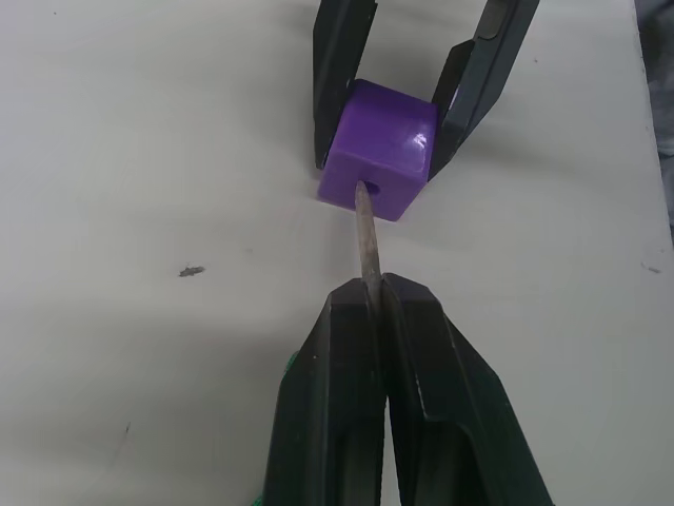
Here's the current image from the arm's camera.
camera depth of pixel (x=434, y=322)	7 cm.
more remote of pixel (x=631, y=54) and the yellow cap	Not in the image.
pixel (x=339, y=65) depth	12 cm.
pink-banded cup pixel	No pink-banded cup in view.
